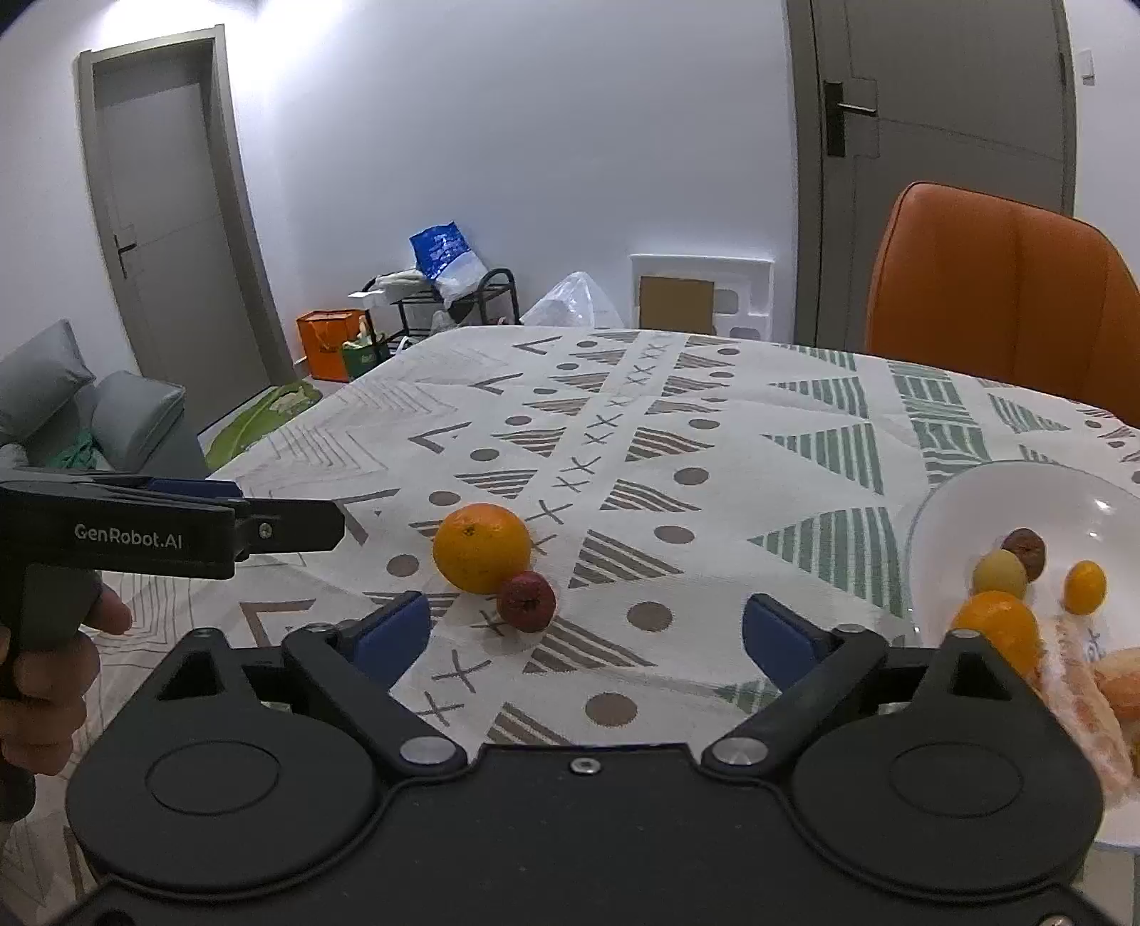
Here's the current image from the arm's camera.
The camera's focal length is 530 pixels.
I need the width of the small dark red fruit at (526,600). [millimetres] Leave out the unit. 23
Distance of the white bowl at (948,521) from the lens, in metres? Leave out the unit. 0.191
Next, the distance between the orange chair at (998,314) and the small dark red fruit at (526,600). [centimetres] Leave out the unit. 67.4
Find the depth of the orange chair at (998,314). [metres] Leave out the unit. 0.505
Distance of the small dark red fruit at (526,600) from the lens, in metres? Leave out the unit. 0.204
